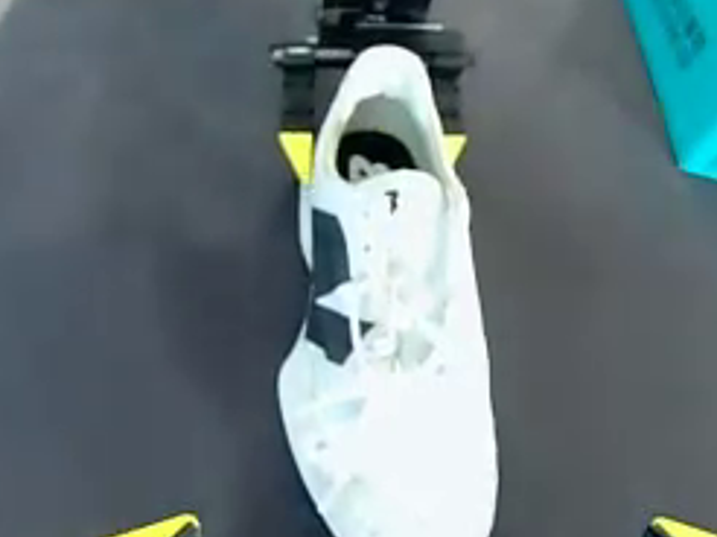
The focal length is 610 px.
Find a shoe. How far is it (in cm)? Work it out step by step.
Pixel: (389, 412)
Edges: (303, 329), (480, 311)
Span in the image = √((480 − 303)² + (329 − 311)²) = 178 px
Actual span ≈ 9.0 cm
Depth = focal length × actual span ÷ span in the image = 610 × 9.0 ÷ 178 = 30.8 cm
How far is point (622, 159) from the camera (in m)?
0.49
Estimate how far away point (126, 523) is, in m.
0.29
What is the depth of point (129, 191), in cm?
38.4
